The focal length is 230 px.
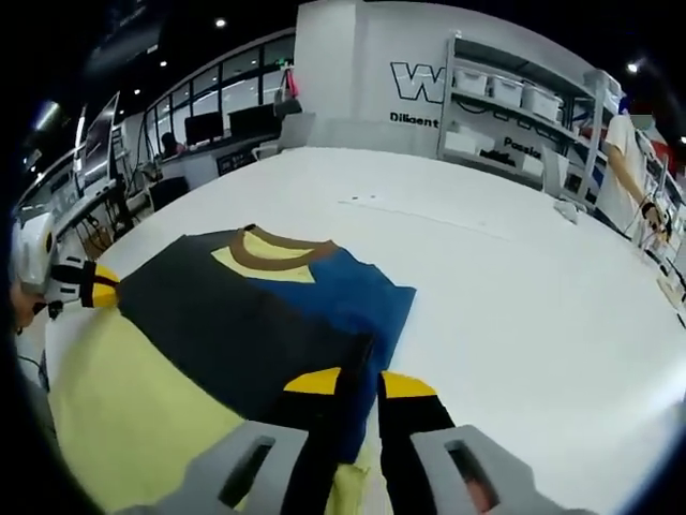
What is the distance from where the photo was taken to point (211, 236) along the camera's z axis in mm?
276

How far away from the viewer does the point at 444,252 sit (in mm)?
263

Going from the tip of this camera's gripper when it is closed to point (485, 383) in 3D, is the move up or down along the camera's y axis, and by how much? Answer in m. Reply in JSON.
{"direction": "down", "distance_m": 0.029}

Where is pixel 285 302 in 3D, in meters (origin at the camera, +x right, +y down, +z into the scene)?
(-0.061, 0.029, 0.187)

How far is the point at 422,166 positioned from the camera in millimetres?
662

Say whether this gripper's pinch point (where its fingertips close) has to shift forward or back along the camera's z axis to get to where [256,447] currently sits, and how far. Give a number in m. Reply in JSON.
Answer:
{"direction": "back", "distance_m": 0.083}

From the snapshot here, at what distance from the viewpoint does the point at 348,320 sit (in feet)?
0.56

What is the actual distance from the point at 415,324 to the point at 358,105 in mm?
2573

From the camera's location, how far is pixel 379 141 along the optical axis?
912mm

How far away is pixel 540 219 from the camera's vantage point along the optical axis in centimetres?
40.7

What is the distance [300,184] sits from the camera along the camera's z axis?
1.513ft

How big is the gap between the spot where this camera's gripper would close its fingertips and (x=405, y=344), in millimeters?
43

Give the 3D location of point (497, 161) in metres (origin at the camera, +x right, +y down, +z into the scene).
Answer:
(1.184, -0.892, 1.469)

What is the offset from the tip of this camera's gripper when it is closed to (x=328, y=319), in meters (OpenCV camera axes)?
(-0.033, -0.016, 0.045)

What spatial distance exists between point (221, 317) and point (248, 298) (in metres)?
0.03

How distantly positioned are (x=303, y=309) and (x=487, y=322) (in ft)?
0.53

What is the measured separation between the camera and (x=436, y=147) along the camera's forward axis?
211.3 centimetres

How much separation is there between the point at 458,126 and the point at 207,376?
227.9 centimetres

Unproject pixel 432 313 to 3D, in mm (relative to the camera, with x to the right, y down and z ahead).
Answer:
(66, 40, 187)

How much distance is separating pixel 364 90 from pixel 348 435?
2.73m

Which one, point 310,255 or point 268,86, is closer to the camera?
point 310,255

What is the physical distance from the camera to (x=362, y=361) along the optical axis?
13.3 centimetres

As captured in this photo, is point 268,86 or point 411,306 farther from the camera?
point 268,86

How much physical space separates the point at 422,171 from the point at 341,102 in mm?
1981

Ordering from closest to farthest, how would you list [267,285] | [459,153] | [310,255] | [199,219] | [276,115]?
[267,285], [310,255], [199,219], [459,153], [276,115]

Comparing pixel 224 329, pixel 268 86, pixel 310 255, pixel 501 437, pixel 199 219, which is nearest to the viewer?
pixel 501 437

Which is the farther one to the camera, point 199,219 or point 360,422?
point 199,219
